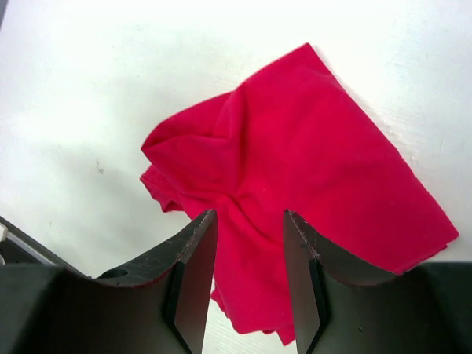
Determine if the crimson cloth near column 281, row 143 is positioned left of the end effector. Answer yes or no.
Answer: No.
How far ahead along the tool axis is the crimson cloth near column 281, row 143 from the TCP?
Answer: ~0.12 m.
